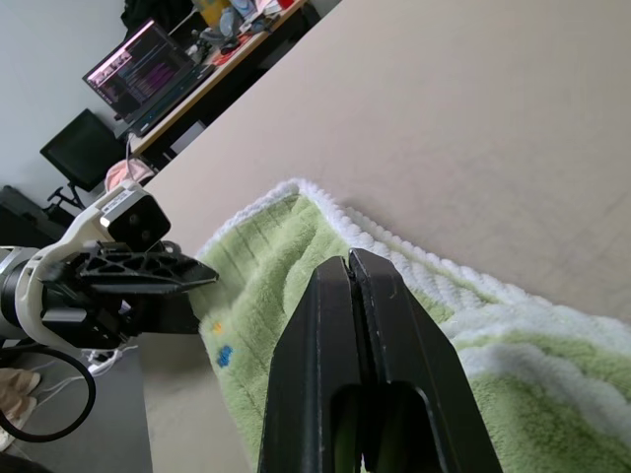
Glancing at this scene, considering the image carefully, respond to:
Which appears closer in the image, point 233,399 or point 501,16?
point 233,399

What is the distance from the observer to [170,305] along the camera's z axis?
24.6cm

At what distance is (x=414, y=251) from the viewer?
18.1 cm

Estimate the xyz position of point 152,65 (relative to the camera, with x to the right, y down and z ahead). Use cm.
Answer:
(-62.6, -66.7, 153.2)

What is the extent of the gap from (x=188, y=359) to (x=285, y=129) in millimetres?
247

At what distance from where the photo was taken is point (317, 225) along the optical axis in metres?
0.219

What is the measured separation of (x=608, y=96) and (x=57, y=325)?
1.026 feet

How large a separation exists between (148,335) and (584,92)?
31.1 centimetres

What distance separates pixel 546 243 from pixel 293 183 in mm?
154

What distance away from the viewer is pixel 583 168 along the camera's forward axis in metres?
0.163

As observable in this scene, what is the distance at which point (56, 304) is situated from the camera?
9.07 inches

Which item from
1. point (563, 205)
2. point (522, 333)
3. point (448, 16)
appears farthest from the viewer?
point (448, 16)

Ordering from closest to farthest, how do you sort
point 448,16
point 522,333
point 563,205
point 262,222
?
point 522,333 < point 563,205 < point 262,222 < point 448,16

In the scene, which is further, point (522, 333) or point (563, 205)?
point (563, 205)

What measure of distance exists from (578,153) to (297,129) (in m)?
0.257

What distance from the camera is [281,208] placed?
0.248 meters

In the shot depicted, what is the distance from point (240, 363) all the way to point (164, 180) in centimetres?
44.0

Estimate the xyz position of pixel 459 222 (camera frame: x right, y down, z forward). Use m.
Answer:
(0.070, -0.006, 0.184)

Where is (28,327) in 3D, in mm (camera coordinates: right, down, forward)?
(-166, 55, 226)

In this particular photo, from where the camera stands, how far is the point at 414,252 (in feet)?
0.590

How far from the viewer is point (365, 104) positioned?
12.86 inches

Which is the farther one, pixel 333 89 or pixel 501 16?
pixel 333 89

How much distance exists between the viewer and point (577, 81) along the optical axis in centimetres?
19.7
